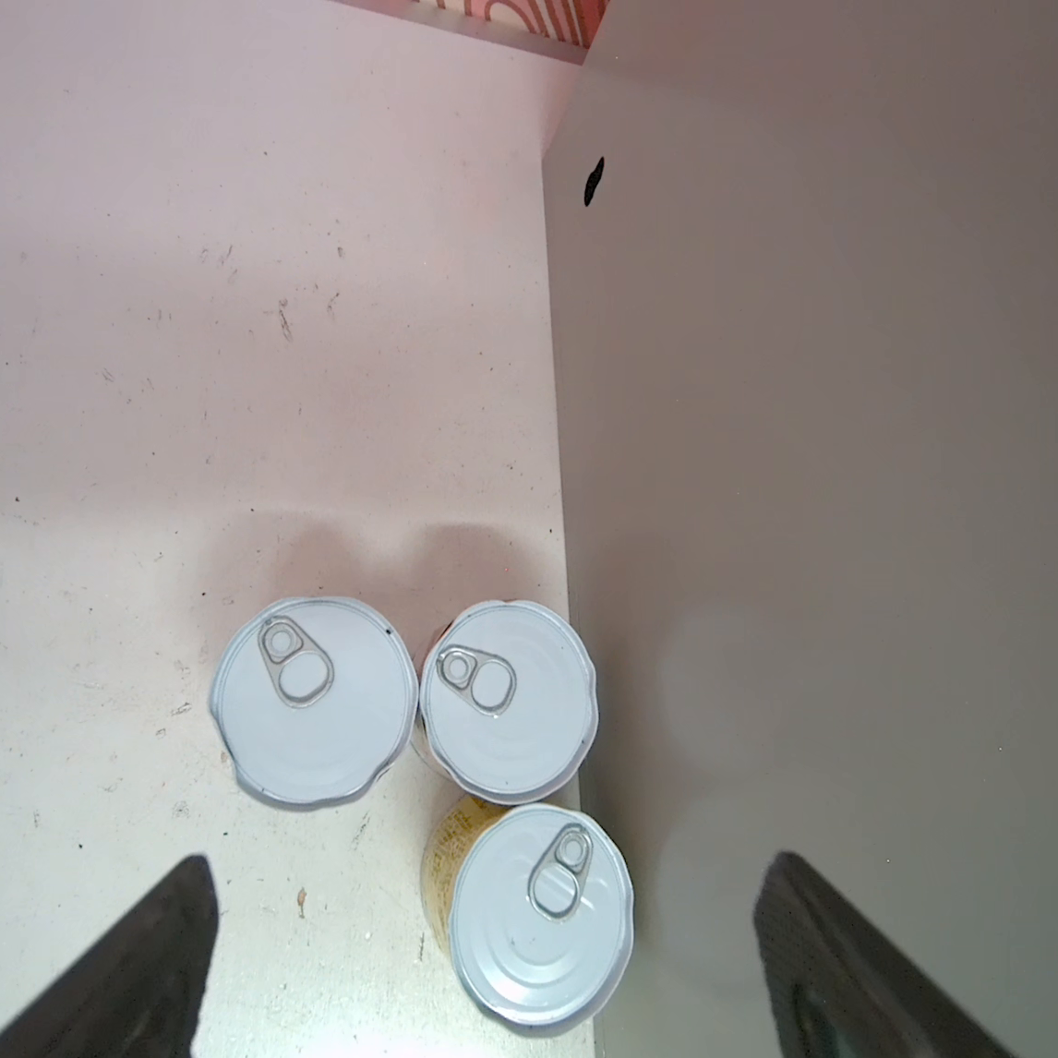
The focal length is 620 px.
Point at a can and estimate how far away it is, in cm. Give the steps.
Location: (315, 682)
Endpoints: (277, 603), (356, 796)
Size in the image = √((356 - 277)² + (796 - 603)²) = 209 px
Actual size ≈ 7.3 cm
Distance = focal length · actual size / size in the image = 620 · 7.3 / 209 = 21.7 cm
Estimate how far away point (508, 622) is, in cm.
25.6
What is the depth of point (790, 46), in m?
0.183
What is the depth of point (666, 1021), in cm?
23.2
